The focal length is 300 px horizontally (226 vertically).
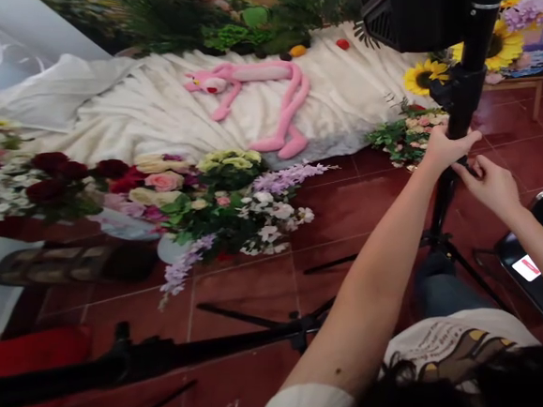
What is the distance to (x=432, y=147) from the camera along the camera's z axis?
1.262 ft

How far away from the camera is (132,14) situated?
2661 millimetres

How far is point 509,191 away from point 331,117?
138.9 cm

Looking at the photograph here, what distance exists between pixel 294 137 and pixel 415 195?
137.1cm

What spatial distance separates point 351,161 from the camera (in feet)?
6.480

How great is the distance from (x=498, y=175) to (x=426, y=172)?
0.115m

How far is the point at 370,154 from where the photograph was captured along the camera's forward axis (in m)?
1.874

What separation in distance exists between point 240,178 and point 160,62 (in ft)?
5.808

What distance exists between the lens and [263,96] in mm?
1870

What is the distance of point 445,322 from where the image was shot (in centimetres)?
39.8

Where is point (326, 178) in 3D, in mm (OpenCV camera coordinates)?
(338, -210, 2140)

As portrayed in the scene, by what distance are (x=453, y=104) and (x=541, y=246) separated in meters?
0.268

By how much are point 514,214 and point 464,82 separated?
0.252 meters

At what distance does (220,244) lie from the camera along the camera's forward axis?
156.5cm

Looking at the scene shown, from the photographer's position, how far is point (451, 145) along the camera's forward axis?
0.354 meters

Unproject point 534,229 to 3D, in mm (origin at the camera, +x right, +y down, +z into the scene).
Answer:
(323, 61, 315)

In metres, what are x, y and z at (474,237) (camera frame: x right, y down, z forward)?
(1.090, 0.313, 1.527)

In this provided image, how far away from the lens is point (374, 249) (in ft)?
1.084
